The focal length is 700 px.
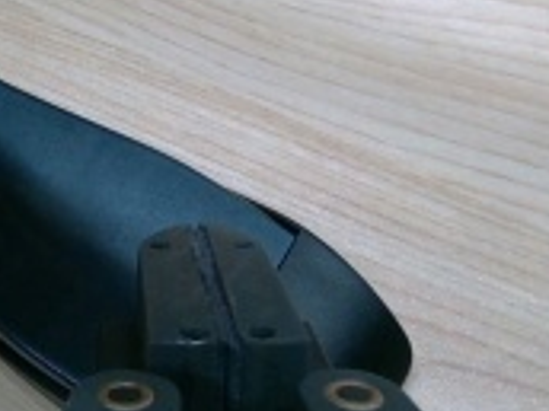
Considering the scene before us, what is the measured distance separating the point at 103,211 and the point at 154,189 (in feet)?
0.035

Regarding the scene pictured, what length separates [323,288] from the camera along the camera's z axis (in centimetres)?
11.9

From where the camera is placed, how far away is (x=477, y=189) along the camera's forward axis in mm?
146

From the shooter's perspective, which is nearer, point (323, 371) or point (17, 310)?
point (323, 371)

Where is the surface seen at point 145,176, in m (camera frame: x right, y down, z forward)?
(-0.025, -0.006, 0.132)

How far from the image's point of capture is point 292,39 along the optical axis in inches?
6.77

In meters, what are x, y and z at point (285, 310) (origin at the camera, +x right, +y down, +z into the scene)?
(0.001, 0.012, 0.079)

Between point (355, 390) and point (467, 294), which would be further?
point (467, 294)

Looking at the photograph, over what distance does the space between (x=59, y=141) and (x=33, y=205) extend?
0.016 m

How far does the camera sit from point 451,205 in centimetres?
14.4

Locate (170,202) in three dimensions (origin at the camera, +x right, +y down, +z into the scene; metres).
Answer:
(-0.019, -0.001, 0.127)

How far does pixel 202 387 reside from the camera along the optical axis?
72mm

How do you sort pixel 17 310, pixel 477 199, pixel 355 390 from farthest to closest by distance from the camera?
pixel 477 199
pixel 17 310
pixel 355 390

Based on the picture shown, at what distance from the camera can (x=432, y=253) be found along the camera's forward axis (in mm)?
138

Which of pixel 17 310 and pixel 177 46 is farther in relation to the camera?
pixel 177 46

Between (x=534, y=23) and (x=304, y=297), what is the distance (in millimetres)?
94

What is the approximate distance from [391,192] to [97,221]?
0.059m

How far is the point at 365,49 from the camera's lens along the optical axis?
0.169 m

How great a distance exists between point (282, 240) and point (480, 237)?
40 mm

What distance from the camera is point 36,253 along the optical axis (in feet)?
0.404

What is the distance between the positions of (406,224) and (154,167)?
50 millimetres

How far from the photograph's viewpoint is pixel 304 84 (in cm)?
16.4

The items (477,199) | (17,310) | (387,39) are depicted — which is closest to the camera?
(17,310)
